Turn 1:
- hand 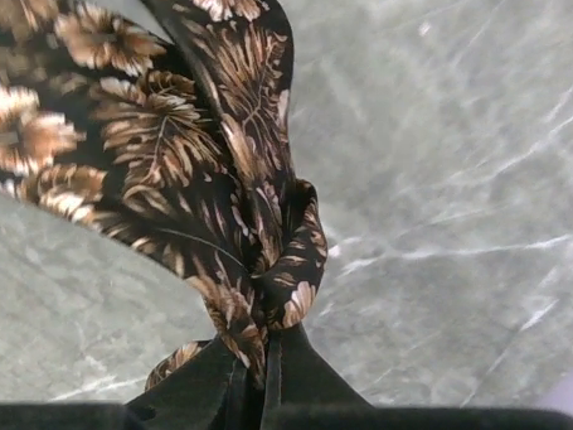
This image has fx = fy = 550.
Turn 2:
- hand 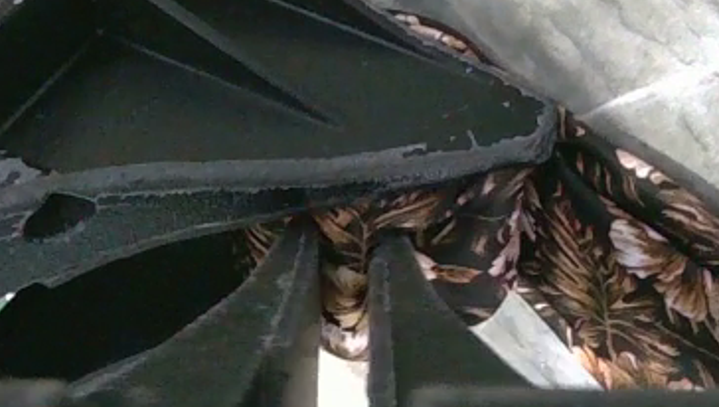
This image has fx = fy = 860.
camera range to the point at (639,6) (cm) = 12.6
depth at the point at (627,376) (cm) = 15.5
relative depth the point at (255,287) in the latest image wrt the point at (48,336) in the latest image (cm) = -4.5
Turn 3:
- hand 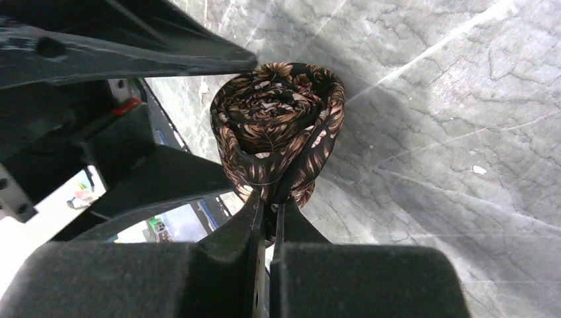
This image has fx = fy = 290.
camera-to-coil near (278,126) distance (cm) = 12.8
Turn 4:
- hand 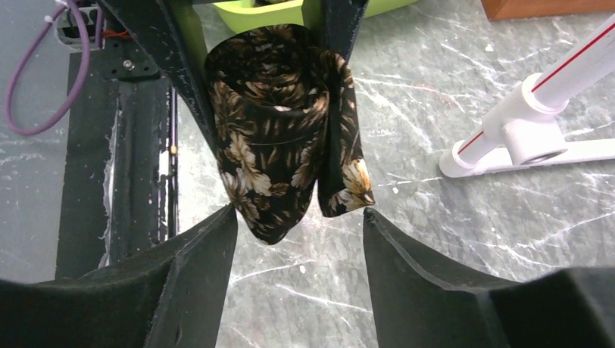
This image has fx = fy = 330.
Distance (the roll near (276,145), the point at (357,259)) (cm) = 28.3
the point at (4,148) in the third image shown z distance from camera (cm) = 12.4
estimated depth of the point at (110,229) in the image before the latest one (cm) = 17.6
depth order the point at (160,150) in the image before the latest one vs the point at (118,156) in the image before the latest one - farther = point at (160,150) in the image before the latest one
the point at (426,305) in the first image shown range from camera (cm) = 34.7
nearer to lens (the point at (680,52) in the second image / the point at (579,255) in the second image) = point at (680,52) in the second image
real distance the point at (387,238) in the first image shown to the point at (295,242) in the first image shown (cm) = 19.8
